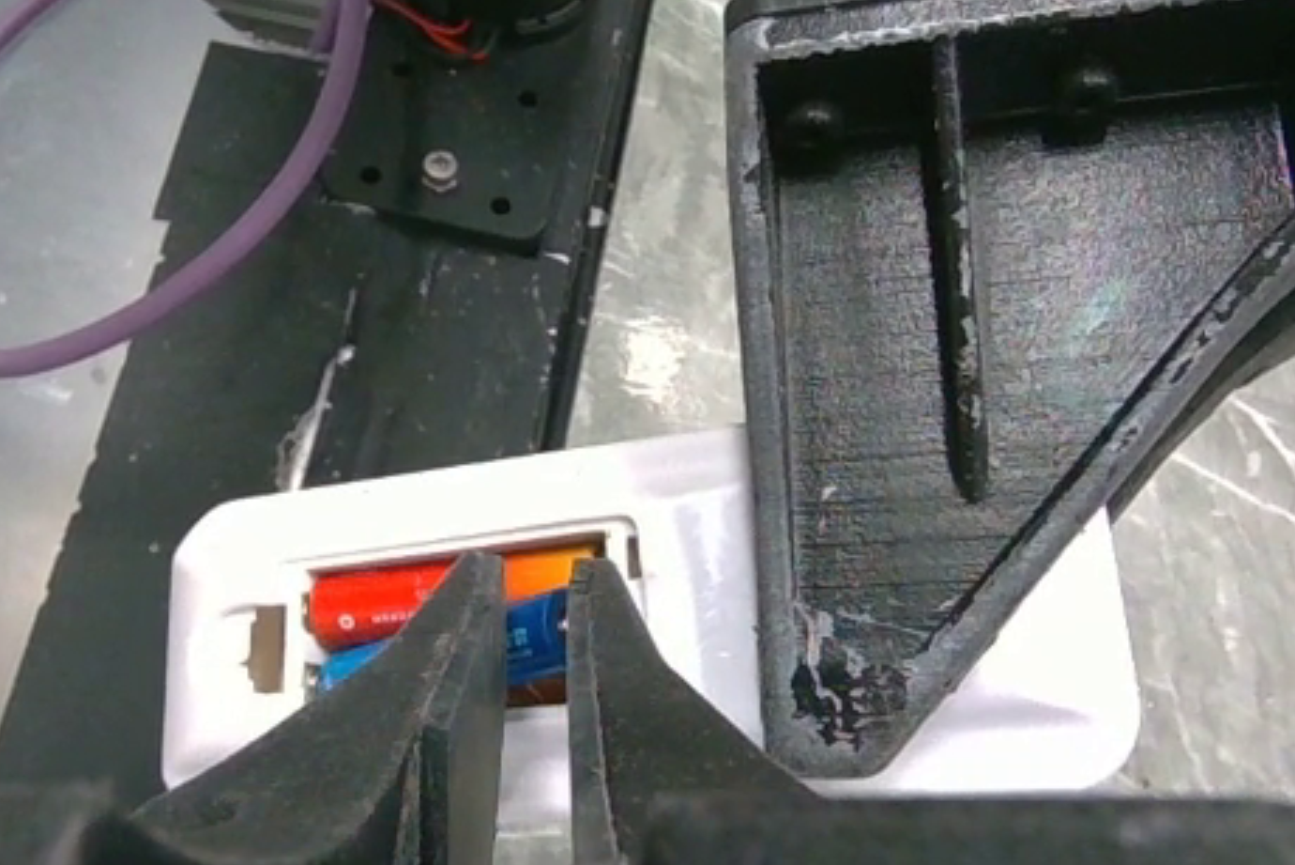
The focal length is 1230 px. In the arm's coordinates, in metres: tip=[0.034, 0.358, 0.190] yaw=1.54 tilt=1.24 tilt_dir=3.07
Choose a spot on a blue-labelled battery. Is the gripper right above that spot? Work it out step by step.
Blue-labelled battery: pixel (536, 618)
Where the gripper would land: (526, 602)
Gap right in the image ≈ 0.001 m
Gap up in the image ≈ -0.003 m
Image right, in the arm's axes = (cos(yaw), sin(yaw)) = (cos(1.54), sin(1.54)) = (0.031, 1.000)
Image up, in the arm's axes = (-sin(yaw), cos(yaw)) = (-1.000, 0.031)
Move = gap right × image right + gap up × image up = 0.001 × (0.031, 1.000) + (-0.003) × (-1.000, 0.031) = (0.003, 0.001) m
New position = tip + move = (0.034, 0.358) + (0.003, 0.001) = (0.037, 0.359) m
Distance to move = √(0.003² + 0.001²) = 0.003 m
Lined up (within 0.02 m)? 0.003 < 0.02, so yes
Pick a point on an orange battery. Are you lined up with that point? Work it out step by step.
Orange battery: pixel (361, 604)
Where the gripper would land: (526, 602)
Gap right in the image ≈ -0.021 m
Gap up in the image ≈ 0.001 m
Image right, in the arm's axes = (cos(yaw), sin(yaw)) = (cos(1.54), sin(1.54)) = (0.031, 1.000)
Image up, in the arm's axes = (-sin(yaw), cos(yaw)) = (-1.000, 0.031)
Move = gap right × image right + gap up × image up = -0.021 × (0.031, 1.000) + 0.001 × (-1.000, 0.031) = (-0.002, -0.021) m
New position = tip + move = (0.034, 0.358) + (-0.002, -0.021) = (0.032, 0.337) m
Distance to move = √((-0.002)² + (-0.021)²) = 0.021 m
Lined up (within 0.02 m)? 0.021 ≥ 0.02, so no
